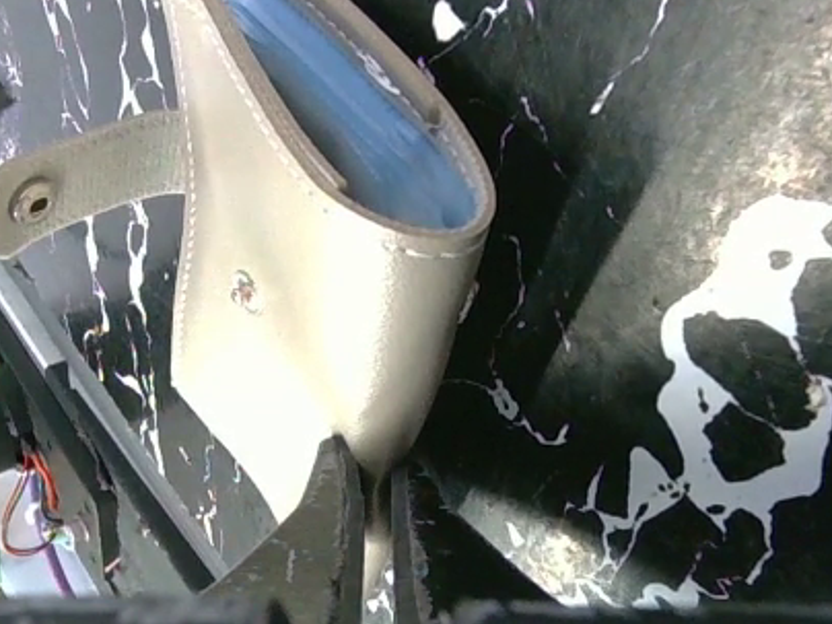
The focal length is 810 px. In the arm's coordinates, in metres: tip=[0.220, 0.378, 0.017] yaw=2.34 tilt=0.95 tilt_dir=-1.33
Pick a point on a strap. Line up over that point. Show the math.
Strap: at (126, 161)
Going straight down, the gripper lands at: (419, 449)
Gap right in the picture ≈ -0.052 m
Gap up in the picture ≈ 0.050 m
Picture right, in the arm's axes = (cos(yaw), sin(yaw)) = (cos(2.34), sin(2.34)) = (-0.696, 0.718)
Picture up, in the arm's axes = (-sin(yaw), cos(yaw)) = (-0.718, -0.696)
Move = gap right × picture right + gap up × picture up = -0.052 × (-0.696, 0.718) + 0.050 × (-0.718, -0.696) = (0.000, -0.072) m
Goal = tip + move = (0.220, 0.378) + (0.000, -0.072) = (0.220, 0.306) m
Length of the move = √(0.000² + (-0.072)²) = 0.072 m
Already lined up (within 0.02 m)? 0.072 ≥ 0.02, so no
